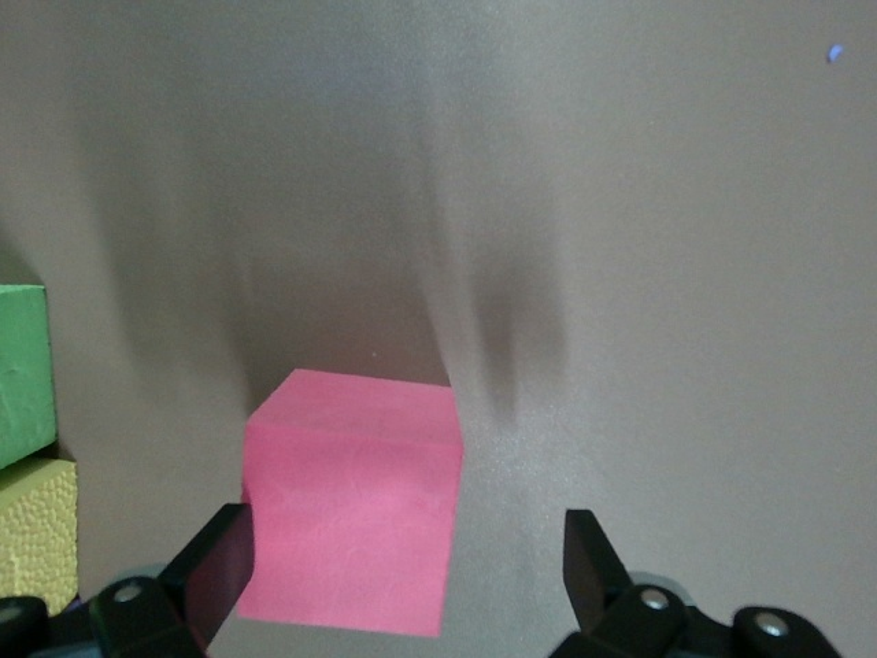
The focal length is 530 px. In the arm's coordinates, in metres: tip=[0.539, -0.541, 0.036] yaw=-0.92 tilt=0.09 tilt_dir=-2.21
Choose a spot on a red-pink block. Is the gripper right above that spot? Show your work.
Red-pink block: at (354, 499)
Going straight down, the gripper lands at: (409, 535)
Gap right in the picture ≈ -0.014 m
Gap up in the picture ≈ 0.021 m
Picture right, in the arm's axes = (cos(yaw), sin(yaw)) = (cos(-0.92), sin(-0.92)) = (0.606, -0.796)
Picture up, in the arm's axes = (-sin(yaw), cos(yaw)) = (0.796, 0.606)
Move = gap right × picture right + gap up × picture up = -0.014 × (0.606, -0.796) + 0.021 × (0.796, 0.606) = (0.008, 0.024) m
Goal = tip + move = (0.539, -0.541) + (0.008, 0.024) = (0.547, -0.517) m
Distance to move = √(0.008² + 0.024²) = 0.025 m
Lined up (within 0.02 m)? 0.025 ≥ 0.02, so no
